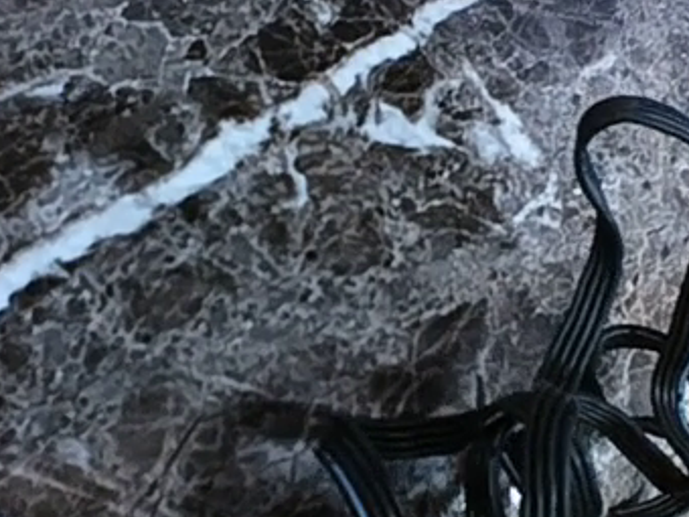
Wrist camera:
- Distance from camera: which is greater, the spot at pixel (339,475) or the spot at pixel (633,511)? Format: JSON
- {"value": "spot at pixel (633,511)"}
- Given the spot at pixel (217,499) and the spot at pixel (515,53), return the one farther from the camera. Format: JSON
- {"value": "spot at pixel (515,53)"}
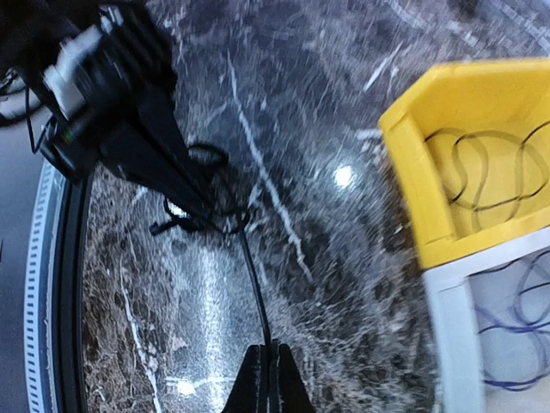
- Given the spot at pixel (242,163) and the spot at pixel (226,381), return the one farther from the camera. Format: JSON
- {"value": "spot at pixel (242,163)"}
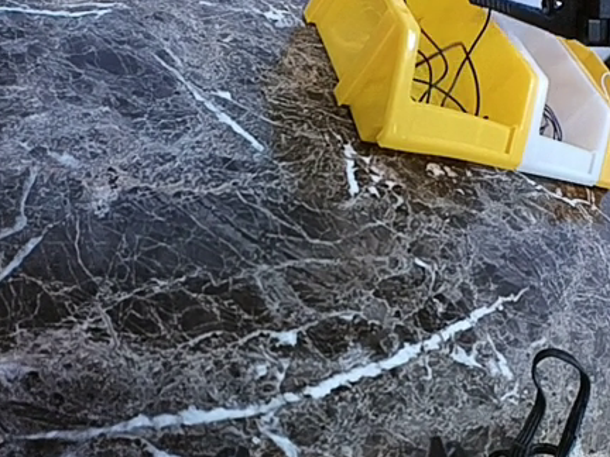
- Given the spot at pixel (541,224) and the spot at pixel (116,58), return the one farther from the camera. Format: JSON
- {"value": "spot at pixel (541,224)"}
